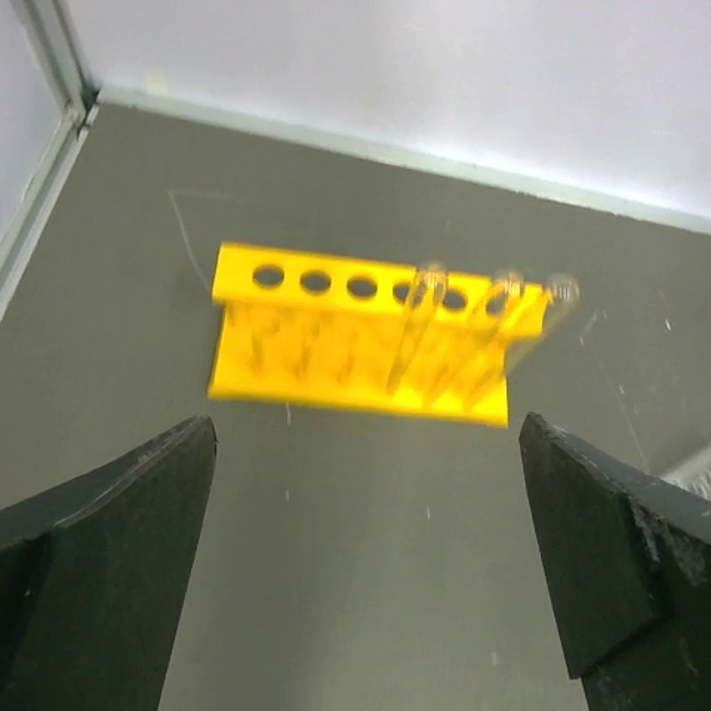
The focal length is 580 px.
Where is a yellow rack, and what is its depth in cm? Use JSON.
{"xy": [316, 325], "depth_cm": 43.8}
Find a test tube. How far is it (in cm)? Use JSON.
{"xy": [428, 289], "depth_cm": 39.8}
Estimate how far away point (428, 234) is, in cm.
53.4
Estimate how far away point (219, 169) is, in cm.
53.0
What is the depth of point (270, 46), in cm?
50.8
